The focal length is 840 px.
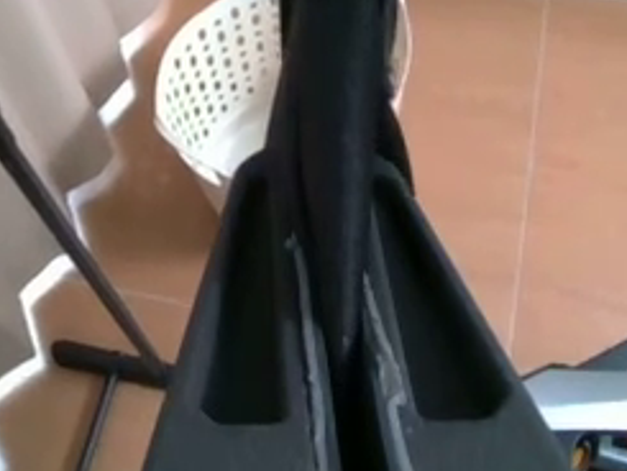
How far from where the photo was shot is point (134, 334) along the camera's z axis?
1.170m

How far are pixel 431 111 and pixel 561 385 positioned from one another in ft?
2.182

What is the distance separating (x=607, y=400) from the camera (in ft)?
3.531

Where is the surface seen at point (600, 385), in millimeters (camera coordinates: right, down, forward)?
(364, 191, 1095)

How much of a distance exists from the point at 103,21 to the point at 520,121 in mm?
793

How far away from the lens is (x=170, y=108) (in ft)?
4.272

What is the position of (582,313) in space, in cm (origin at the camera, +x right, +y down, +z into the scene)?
(43.3, 12.5, 138.6)

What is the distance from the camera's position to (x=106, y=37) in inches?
58.86

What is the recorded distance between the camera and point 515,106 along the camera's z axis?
1.583 m

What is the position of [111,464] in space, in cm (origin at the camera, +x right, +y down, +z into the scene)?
(-32.9, 36.8, 132.2)

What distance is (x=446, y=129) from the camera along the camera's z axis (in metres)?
1.574

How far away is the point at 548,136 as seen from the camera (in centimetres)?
154.6

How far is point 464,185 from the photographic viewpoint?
151.7cm

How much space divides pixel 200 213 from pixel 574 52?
0.784m

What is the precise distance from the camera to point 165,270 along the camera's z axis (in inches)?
58.12
